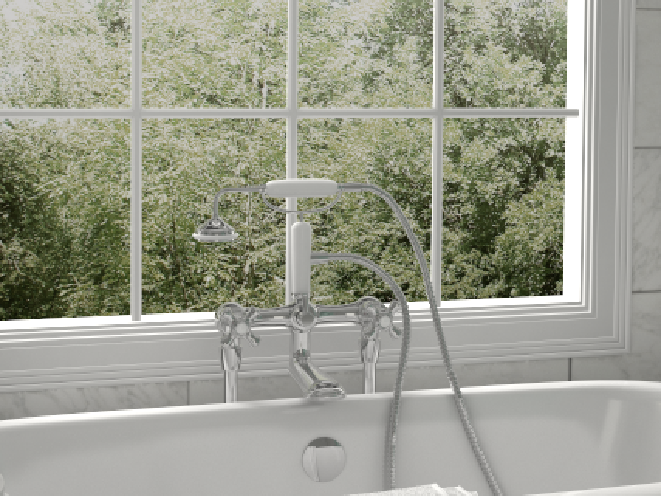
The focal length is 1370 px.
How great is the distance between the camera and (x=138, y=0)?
324 centimetres

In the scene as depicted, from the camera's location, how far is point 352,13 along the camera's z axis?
28.1 feet

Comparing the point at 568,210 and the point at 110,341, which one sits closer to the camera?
the point at 110,341

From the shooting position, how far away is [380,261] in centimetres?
884

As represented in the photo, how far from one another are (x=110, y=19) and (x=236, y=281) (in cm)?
178

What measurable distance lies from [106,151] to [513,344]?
5130mm

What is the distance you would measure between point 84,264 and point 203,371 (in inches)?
202

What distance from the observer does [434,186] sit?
3.49m

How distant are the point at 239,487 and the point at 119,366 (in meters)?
0.44

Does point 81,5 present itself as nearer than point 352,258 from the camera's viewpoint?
No

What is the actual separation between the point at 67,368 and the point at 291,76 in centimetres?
87

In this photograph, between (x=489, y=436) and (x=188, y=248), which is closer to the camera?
(x=489, y=436)

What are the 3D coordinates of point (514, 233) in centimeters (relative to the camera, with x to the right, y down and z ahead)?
(122, -10, 905)

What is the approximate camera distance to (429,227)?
8890 millimetres

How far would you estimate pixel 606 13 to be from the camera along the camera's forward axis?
352cm

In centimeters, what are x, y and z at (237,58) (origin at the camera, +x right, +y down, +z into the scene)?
(-57, -117, 842)

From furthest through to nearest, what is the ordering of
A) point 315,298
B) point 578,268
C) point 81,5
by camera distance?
point 315,298 > point 81,5 > point 578,268

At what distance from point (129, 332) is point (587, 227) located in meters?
1.21

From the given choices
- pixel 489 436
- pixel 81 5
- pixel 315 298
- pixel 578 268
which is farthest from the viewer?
pixel 315 298

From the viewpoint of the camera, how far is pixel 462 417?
10.6 ft

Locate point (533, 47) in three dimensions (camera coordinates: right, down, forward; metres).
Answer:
(1.34, -1.32, 8.91)

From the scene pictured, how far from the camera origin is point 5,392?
128 inches

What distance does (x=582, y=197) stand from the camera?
3578mm
